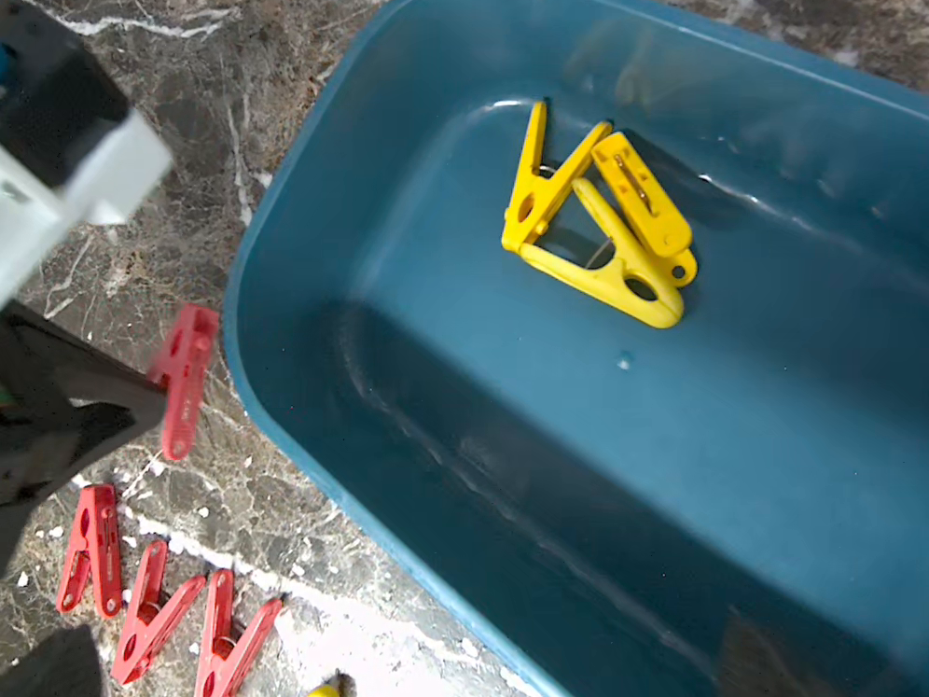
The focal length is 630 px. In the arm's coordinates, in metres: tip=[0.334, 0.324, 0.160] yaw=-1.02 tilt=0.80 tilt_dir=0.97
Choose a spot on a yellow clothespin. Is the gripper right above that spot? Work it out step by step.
Yellow clothespin: at (658, 220)
Going straight down, the gripper lands at: (564, 550)
Gap right in the image ~ 0.040 m
Gap up in the image ~ 0.102 m
Image right, in the arm's axes = (cos(yaw), sin(yaw)) = (cos(-1.02), sin(-1.02)) = (0.523, -0.852)
Image up, in the arm's axes = (-sin(yaw), cos(yaw)) = (0.852, 0.523)
Move = gap right * image right + gap up * image up = 0.040 * (0.523, -0.852) + 0.102 * (0.852, 0.523) = (0.108, 0.019) m
Target = tip + move = (0.334, 0.324) + (0.108, 0.019) = (0.442, 0.343) m
Distance to move = sqrt(0.108**2 + 0.019**2) = 0.110 m
Lined up (within 0.02 m)? 0.110 >= 0.02, so no
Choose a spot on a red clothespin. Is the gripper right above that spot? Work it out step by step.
Red clothespin: at (228, 656)
Going straight down, the gripper lands at: (564, 550)
Gap right in the image ~ -0.136 m
Gap up in the image ~ -0.044 m
Image right, in the arm's axes = (cos(yaw), sin(yaw)) = (cos(-1.02), sin(-1.02)) = (0.523, -0.852)
Image up, in the arm's axes = (-sin(yaw), cos(yaw)) = (0.852, 0.523)
Move = gap right * image right + gap up * image up = -0.136 * (0.523, -0.852) + (-0.044) * (0.852, 0.523) = (-0.109, 0.093) m
Target = tip + move = (0.334, 0.324) + (-0.109, 0.093) = (0.225, 0.417) m
Distance to move = sqrt((-0.109)**2 + 0.093**2) = 0.143 m
Lined up (within 0.02 m)? 0.143 >= 0.02, so no
